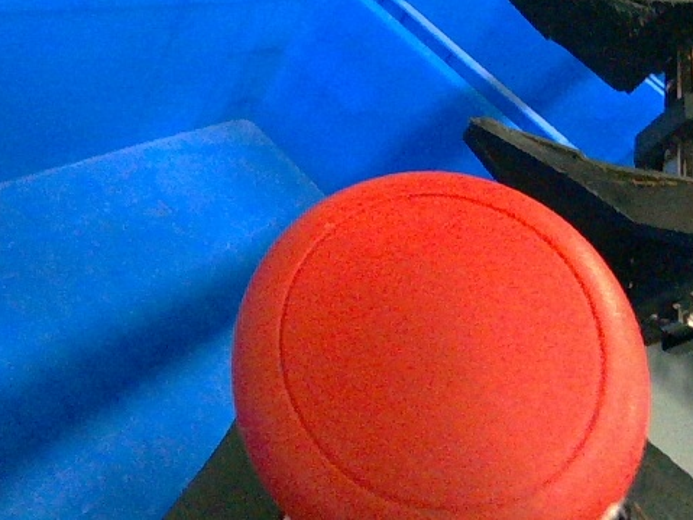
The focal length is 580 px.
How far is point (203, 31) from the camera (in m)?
0.39
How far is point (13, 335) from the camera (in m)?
0.31
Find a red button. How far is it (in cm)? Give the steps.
Location: (443, 348)
Edge pixels: (235, 345), (644, 345)
Apparent size = 644 − 235 = 409 px
Real size ≈ 4.5 cm
Depth = focal length × real size ÷ apparent size = 580 × 4.5 ÷ 409 = 6.4 cm
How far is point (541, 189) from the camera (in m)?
0.19
